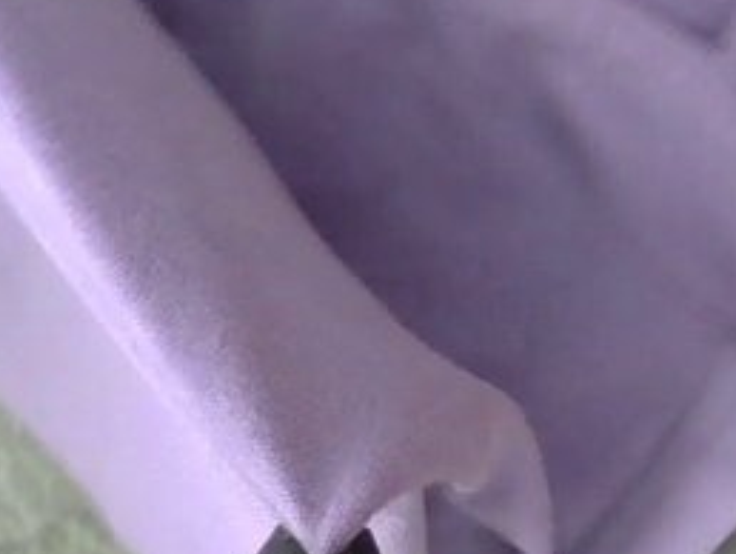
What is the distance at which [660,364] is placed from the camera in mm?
205

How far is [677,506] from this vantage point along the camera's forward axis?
0.206 m

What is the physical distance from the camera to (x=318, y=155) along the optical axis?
0.251m

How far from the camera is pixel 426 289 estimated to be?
238mm

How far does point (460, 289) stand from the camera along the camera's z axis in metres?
0.232

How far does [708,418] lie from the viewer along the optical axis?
0.653 ft

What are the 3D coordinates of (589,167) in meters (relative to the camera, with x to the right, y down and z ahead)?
(0.040, -0.019, 0.206)

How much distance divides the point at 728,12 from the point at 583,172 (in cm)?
3.7

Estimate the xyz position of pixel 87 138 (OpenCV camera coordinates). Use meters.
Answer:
(-0.045, -0.022, 0.183)

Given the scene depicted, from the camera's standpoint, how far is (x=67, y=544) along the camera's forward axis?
1.442ft

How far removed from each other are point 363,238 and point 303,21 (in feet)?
0.156

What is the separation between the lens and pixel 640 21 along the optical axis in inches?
7.60

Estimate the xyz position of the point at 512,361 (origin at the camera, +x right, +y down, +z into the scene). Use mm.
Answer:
(29, 17, 227)

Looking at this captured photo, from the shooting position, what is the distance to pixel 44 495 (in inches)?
17.36
